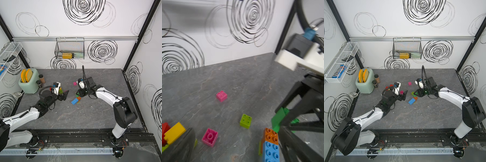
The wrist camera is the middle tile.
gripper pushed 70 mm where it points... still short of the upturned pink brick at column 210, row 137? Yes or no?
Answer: Yes.
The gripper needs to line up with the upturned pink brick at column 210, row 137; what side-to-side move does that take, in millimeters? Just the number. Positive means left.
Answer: 72
